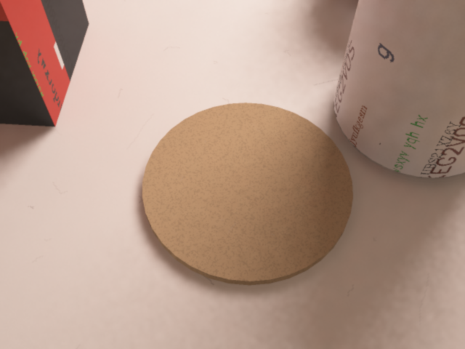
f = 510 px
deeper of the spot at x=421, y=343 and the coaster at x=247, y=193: the coaster at x=247, y=193
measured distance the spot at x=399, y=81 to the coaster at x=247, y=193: 73 mm
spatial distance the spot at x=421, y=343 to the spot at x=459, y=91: 88 mm
